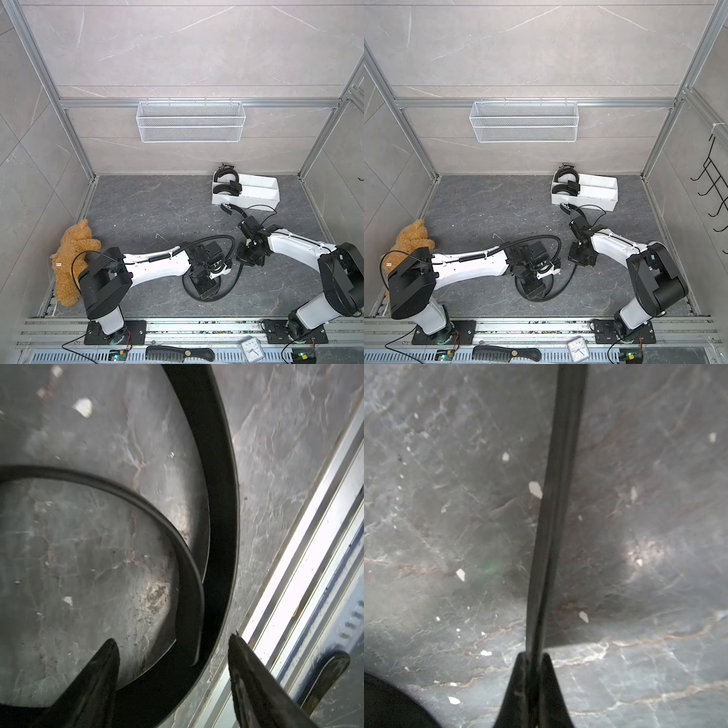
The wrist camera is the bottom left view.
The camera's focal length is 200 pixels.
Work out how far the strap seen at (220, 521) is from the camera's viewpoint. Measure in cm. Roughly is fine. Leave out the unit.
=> 13
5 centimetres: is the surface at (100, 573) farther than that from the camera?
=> Yep
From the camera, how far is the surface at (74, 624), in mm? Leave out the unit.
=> 121
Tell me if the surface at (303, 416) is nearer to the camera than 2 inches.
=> Nope
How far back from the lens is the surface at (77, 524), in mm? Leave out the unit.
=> 108
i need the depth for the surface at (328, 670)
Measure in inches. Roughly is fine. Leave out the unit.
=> 8
